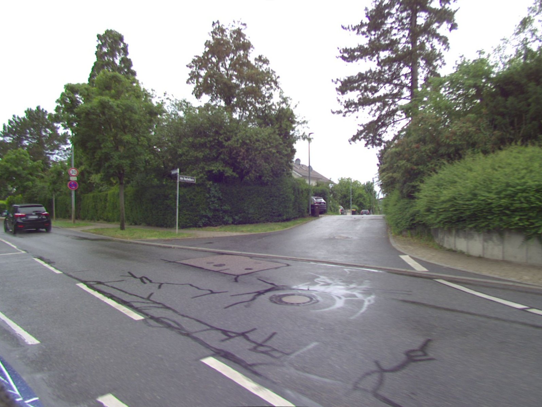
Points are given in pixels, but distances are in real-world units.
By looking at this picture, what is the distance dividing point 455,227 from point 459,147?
3520 mm

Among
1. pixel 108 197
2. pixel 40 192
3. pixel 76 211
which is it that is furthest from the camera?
pixel 40 192

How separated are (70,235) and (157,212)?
4518mm

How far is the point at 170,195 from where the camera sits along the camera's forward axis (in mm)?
18870

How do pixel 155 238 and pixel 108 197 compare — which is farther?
pixel 108 197

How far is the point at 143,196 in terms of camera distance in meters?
21.1

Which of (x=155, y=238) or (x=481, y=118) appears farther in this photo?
(x=155, y=238)

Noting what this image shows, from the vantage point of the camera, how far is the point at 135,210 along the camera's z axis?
2185cm

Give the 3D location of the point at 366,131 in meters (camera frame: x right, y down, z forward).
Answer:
(6.48, -4.78, 23.02)

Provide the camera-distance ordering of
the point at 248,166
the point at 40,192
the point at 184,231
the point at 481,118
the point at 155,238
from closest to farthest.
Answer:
the point at 481,118
the point at 155,238
the point at 184,231
the point at 248,166
the point at 40,192

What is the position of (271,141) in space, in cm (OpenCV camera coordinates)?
(1, -340, 1907)

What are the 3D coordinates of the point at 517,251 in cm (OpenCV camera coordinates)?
(587, 112, 804)

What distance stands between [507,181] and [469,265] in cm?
224

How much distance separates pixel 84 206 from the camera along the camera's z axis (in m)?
28.7

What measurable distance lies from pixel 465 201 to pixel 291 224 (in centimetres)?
1096

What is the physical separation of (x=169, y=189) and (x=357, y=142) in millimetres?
12533

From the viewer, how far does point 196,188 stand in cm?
1810

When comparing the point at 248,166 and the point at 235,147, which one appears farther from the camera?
the point at 248,166

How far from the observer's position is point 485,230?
8.71m

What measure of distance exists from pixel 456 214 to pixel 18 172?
120 feet

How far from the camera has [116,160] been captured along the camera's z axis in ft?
50.8

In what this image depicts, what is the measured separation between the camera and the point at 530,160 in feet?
28.1

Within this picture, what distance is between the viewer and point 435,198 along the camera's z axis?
34.7 feet
